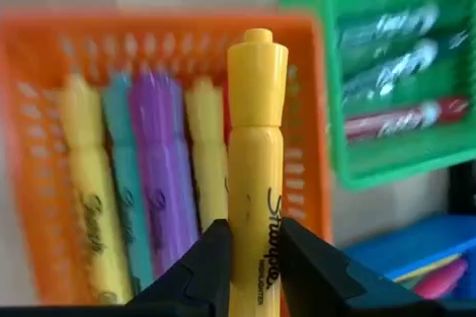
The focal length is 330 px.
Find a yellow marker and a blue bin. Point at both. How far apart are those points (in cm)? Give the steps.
Yellow marker: at (257, 57), depth ≈ 8.8 cm
Blue bin: at (417, 244), depth ≈ 19.2 cm
Gap across the image ≈ 12.5 cm
Depth gap = 19.2 − 8.8 = 10.4 cm
Distance = √(gap across the image² + depth gap²) = √(12.5² + 10.4²) = 16.3 cm
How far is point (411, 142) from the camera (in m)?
0.197
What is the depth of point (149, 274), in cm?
15.1
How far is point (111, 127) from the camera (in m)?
0.140
